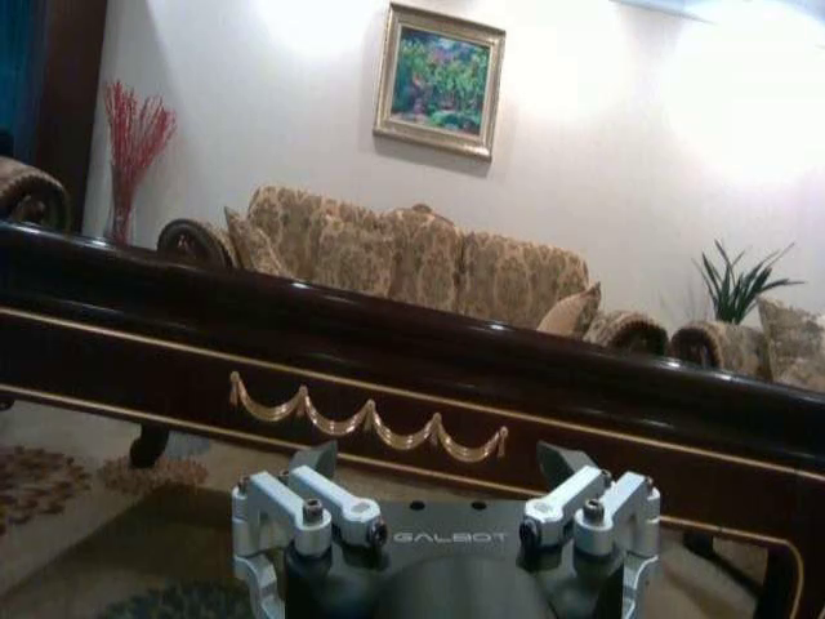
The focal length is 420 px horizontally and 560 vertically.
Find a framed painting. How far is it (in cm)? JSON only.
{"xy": [438, 80], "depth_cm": 273.5}
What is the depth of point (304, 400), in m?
0.672
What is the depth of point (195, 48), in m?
2.705
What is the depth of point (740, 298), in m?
2.462
